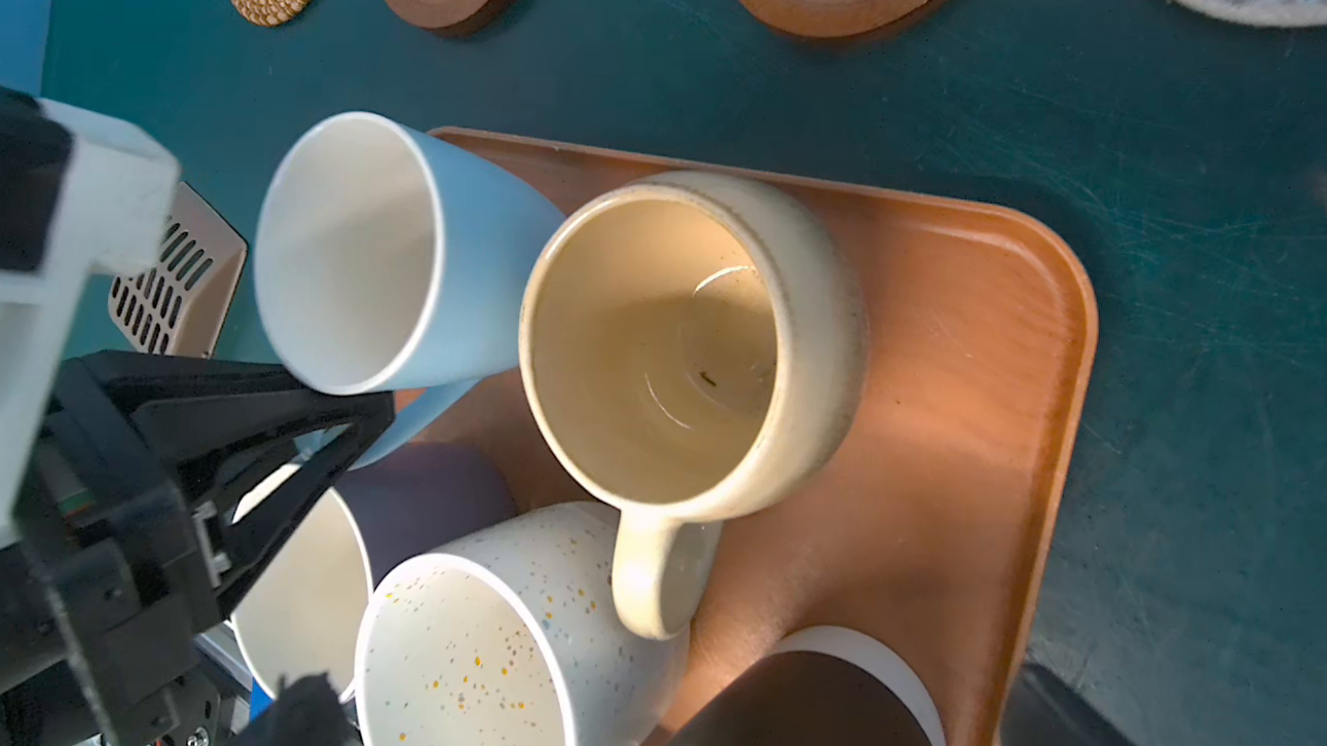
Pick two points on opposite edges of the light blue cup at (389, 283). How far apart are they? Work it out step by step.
True size ≈ 8.1 cm
Edges: (346, 394), (446, 143)
Size in pixels = √((446 - 346)² + (394 - 143)²) = 270 px
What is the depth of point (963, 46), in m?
0.238
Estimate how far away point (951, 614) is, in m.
0.233
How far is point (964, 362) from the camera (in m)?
0.233
